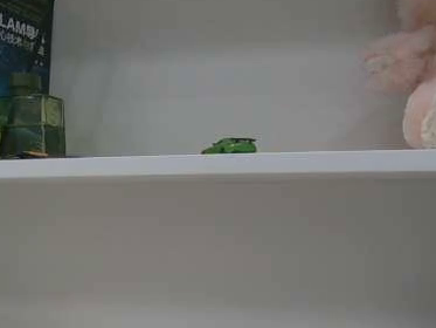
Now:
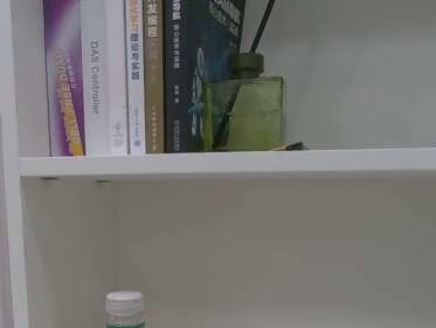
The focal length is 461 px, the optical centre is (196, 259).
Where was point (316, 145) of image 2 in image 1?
[118, 152]
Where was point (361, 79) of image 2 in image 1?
[152, 92]
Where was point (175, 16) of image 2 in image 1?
out of view
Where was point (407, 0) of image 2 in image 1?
[186, 22]
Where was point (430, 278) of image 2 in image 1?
[220, 271]
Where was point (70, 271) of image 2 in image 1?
out of view
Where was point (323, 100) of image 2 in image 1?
[122, 111]
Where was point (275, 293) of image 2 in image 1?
[92, 286]
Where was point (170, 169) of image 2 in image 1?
out of view
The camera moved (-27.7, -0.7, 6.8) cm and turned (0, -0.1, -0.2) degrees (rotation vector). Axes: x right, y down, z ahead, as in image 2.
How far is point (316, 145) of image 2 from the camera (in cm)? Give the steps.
In image 1: (118, 152)
Lens distortion: small
Corrected for the turn = (118, 152) rotated by (0, 0.1, 0.2) degrees = (119, 152)
Disparity in x = 119 - 316 = -197 px
Pixels from centre = 119 - 196 = -77 px
Depth = (focal length · move right - pixels from centre · move ahead) / disparity = (461 · (-27.7) - (-77) · 6.8) / (-197) = (-12769.7 - (-523.6)) / (-197) = -12246.1 / (-197) = 62.2 cm
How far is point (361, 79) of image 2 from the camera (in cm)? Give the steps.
In image 1: (152, 92)
Lens distortion: small
Corrected for the turn = (152, 92) rotated by (0, 0.1, 0.2) degrees = (153, 92)
Disparity in x = 153 - 361 = -208 px
Pixels from centre = 153 - 196 = -43 px
Depth = (focal length · move right - pixels from centre · move ahead) / disparity = (461 · (-27.7) - (-43) · 6.8) / (-208) = (-12769.7 - (-292.4)) / (-208) = -12477.3 / (-208) = 60.0 cm
